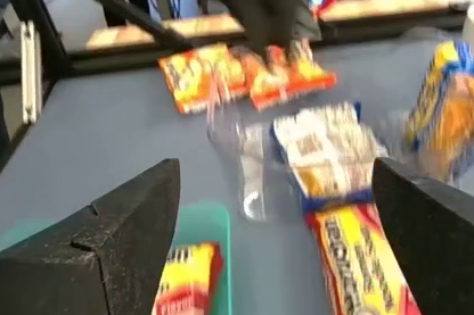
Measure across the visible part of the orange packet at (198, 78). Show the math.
Physical span ~ 10.5 cm
Endpoints: (169, 88), (240, 65)
Span in pixels = sqrt((240 - 169)**2 + (88 - 65)**2) = 75 px
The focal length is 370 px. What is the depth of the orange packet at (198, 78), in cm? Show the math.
Depth = focal length * physical span / span in pixels = 370 * 10.5 / 75 = 51.8 cm
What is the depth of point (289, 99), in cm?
50.6
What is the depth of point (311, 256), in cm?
32.5
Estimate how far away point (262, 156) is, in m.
0.43
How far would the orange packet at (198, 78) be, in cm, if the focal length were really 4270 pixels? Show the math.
Depth = focal length * physical span / span in pixels = 4270 * 10.5 / 75 = 597.8 cm
